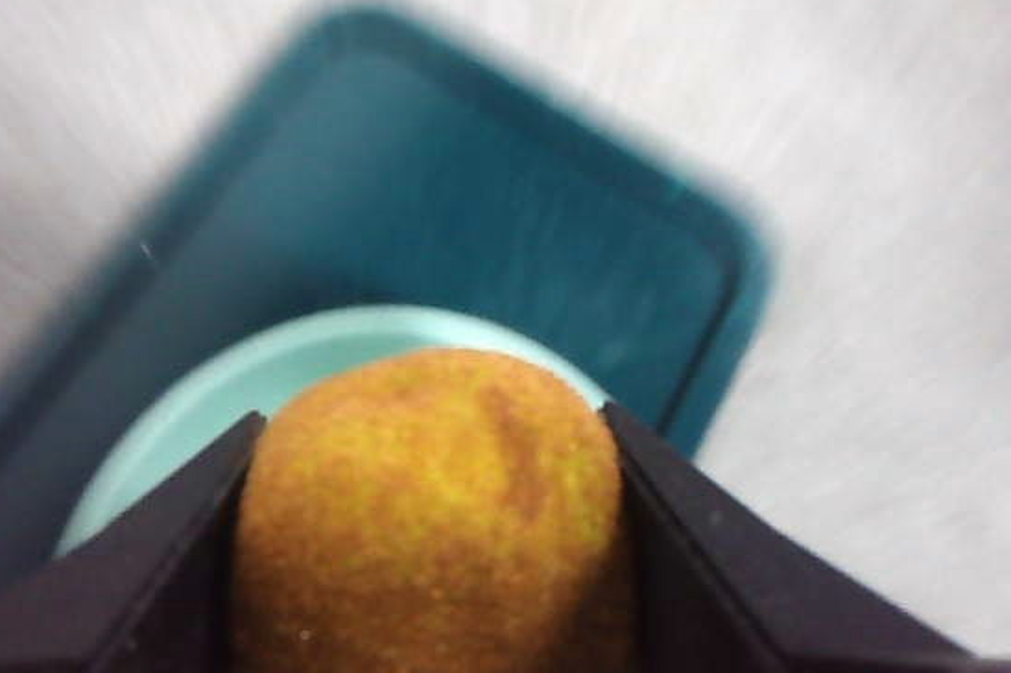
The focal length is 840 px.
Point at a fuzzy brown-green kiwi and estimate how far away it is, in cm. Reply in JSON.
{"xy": [430, 524], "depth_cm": 8.5}
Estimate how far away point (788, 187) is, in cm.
26.2
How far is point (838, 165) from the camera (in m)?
0.267
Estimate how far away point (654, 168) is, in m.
0.257
